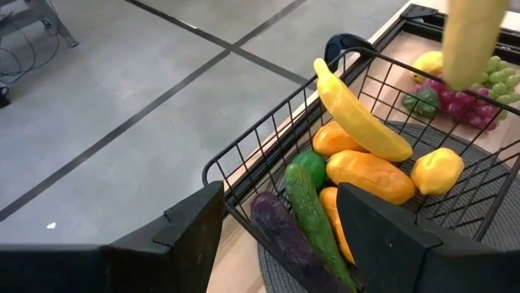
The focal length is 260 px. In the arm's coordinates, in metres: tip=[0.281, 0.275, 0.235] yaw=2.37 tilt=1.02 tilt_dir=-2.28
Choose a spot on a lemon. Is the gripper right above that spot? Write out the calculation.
Lemon: pixel (436, 170)
Where the gripper would land: below the picture
Error right in the picture: about 0.176 m
Error up in the picture: about 0.117 m
Picture right, in the arm's axes = (cos(yaw), sin(yaw)) = (cos(2.37), sin(2.37)) = (-0.717, 0.697)
Picture up, in the arm's axes = (-sin(yaw), cos(yaw)) = (-0.697, -0.717)
Move = error right * picture right + error up * picture up = 0.176 * (-0.717, 0.697) + 0.117 * (-0.697, -0.717) = (-0.208, 0.039) m
Target = tip + move = (0.281, 0.275) + (-0.208, 0.039) = (0.073, 0.314) m
Distance to move = sqrt((-0.208)^2 + 0.039^2) = 0.212 m
Lined up (within 0.02 m)? 0.212 >= 0.02, so no
